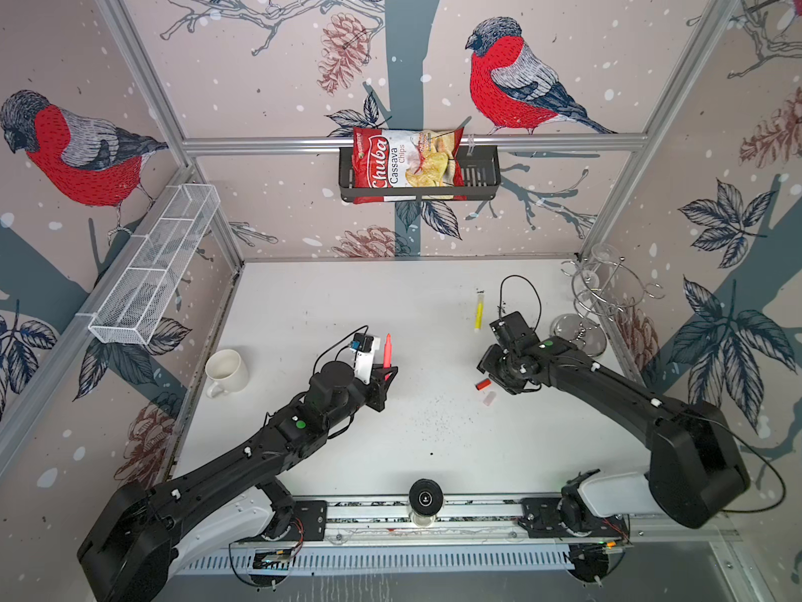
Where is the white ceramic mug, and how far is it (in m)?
(227, 370), 0.894 m
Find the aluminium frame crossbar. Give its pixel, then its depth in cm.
(190, 144), 93.7 cm
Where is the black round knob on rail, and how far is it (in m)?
(425, 496), 0.672 m
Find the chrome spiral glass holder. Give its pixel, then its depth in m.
(607, 289), 1.152 m
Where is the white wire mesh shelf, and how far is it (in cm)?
(129, 315), 70.7 cm
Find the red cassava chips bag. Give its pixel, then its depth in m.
(383, 157), 0.891 m
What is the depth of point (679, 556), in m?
0.73
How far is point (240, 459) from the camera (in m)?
0.51
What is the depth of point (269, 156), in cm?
99.5
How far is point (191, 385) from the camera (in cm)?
100.0
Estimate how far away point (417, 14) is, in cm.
77.3
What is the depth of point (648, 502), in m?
0.51
